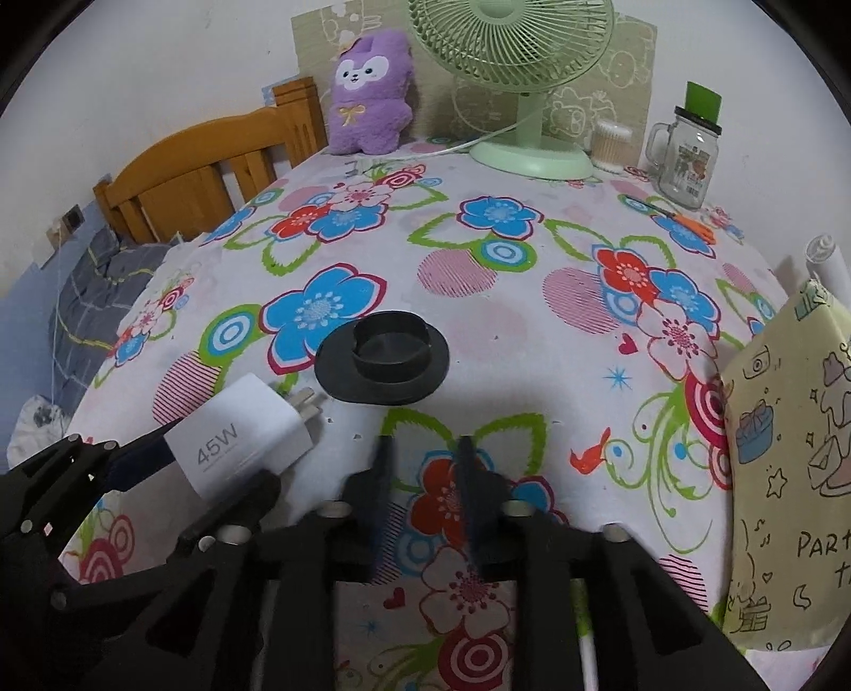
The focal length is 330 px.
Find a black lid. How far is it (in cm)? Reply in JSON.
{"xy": [382, 358], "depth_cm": 16.8}
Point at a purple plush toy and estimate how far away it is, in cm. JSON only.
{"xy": [367, 116], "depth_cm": 36.1}
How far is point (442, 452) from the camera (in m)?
0.142
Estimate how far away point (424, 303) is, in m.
0.199
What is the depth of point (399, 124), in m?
0.379
